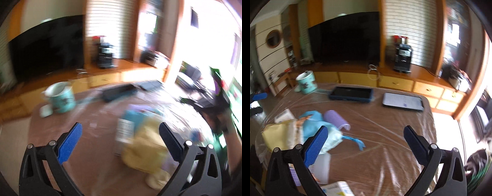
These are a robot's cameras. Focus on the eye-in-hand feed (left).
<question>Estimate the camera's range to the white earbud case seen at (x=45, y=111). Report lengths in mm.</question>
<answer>256 millimetres, roughly.</answer>
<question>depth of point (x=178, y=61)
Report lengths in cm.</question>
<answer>Around 152.6 centimetres.</answer>
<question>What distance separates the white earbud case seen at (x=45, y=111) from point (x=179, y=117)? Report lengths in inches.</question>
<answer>Around 20.0 inches, point to point.</answer>
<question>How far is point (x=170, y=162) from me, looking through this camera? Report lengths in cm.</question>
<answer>About 18.4 centimetres from the camera.</answer>
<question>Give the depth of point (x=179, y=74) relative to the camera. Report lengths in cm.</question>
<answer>That's 203.0 centimetres.</answer>
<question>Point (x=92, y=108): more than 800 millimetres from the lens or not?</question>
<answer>No</answer>
